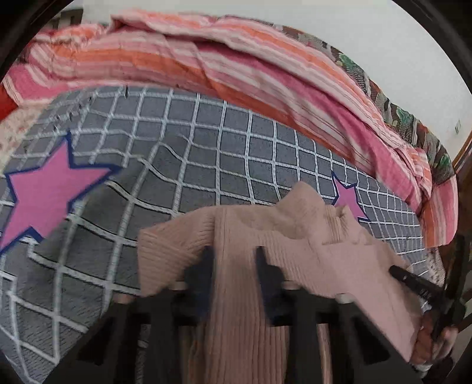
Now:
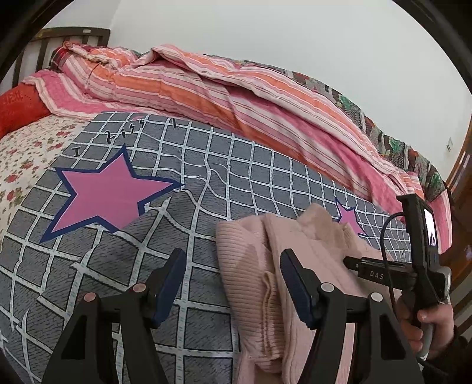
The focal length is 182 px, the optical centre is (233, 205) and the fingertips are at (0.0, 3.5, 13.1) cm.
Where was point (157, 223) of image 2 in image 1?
[71, 235]
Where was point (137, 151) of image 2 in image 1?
[82, 135]
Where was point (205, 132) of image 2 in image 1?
[162, 98]
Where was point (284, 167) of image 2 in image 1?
[265, 133]
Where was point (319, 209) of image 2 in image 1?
[306, 190]
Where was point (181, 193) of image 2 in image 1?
[104, 188]
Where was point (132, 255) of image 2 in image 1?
[50, 278]
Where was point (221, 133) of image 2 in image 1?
[183, 95]
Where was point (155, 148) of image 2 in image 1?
[102, 126]
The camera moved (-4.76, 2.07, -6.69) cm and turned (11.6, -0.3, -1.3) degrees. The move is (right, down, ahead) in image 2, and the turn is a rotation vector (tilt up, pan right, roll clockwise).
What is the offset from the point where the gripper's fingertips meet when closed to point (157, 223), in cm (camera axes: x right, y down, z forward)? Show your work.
In image 1: (71, 235)
Lens distortion: too large to triangulate
Estimated depth ≈ 14.9 cm
Right of the camera ≈ -6.7 cm
Down from the camera ≈ 1.5 cm
Offset = (right, down, depth) - fingertips = (-6.7, 1.5, 14.9) - (0.0, 3.5, 13.1) = (-6.7, -2.0, 1.8) cm
Between the fingers? no
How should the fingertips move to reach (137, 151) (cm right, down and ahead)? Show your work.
In image 1: (82, 135)
Lens distortion: too large to triangulate
Estimated depth ≈ 24.4 cm
Right of the camera ≈ -14.8 cm
Down from the camera ≈ -8.3 cm
Offset = (right, down, depth) - fingertips = (-14.8, -8.3, 24.4) - (0.0, 3.5, 13.1) = (-14.8, -11.8, 11.3) cm
Between the fingers? no
